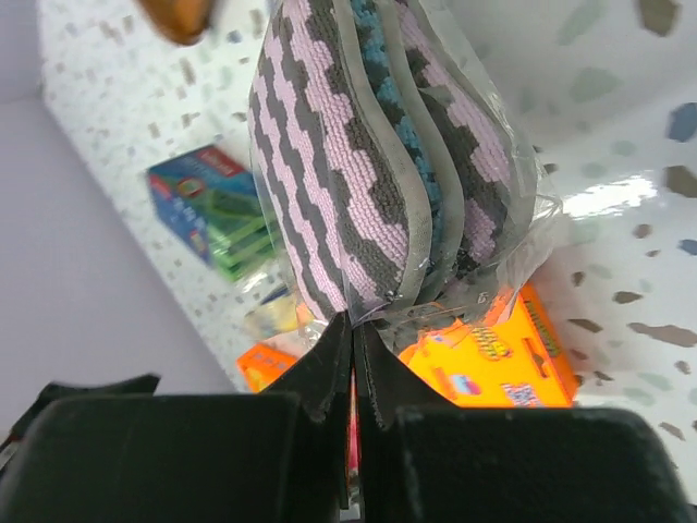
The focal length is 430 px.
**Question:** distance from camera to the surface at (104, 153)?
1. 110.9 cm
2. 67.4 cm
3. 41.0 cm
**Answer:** 2

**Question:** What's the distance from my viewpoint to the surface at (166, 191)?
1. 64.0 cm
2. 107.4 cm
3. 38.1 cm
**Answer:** 3

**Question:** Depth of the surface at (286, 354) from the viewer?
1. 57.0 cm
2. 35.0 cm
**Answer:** 1

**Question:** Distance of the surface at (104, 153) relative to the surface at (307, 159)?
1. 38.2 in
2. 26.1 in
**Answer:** 2

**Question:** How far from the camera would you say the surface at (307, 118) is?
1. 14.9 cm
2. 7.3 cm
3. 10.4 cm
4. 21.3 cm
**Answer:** 1

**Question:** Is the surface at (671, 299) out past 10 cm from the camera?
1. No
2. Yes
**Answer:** 2

